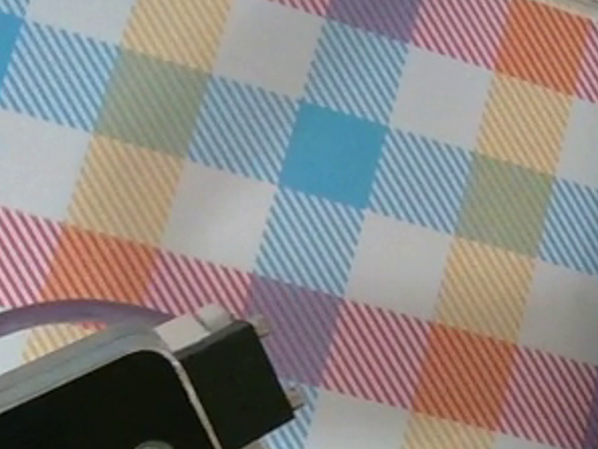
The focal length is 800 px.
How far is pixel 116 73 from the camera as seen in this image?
795 millimetres

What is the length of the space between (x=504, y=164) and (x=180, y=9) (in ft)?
1.130

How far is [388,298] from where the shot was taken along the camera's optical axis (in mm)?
754

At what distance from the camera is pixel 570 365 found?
29.24 inches

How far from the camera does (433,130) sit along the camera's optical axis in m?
0.790

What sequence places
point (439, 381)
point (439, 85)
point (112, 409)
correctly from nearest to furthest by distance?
point (112, 409) < point (439, 381) < point (439, 85)

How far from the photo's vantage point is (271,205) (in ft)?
2.529

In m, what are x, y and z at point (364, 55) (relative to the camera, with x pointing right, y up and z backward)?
(0.067, 0.164, -0.805)

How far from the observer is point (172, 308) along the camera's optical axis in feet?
2.459

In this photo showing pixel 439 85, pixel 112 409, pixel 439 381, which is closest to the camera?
pixel 112 409

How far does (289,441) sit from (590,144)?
1.385 ft

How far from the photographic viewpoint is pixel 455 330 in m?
0.748

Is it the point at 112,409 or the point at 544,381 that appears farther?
the point at 544,381

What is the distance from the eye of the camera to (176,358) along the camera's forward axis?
0.148m

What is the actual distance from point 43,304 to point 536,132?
19.53 inches

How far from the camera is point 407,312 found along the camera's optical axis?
0.751m

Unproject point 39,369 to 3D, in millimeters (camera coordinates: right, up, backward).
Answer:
(-46, -26, -147)

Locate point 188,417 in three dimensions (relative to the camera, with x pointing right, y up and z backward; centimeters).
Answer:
(-1.9, -3.4, -14.2)

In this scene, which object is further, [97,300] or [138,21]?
[138,21]

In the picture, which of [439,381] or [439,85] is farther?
[439,85]

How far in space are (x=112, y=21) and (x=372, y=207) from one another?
0.299m

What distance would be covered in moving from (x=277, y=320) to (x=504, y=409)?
0.232 metres

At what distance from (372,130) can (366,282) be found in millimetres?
149
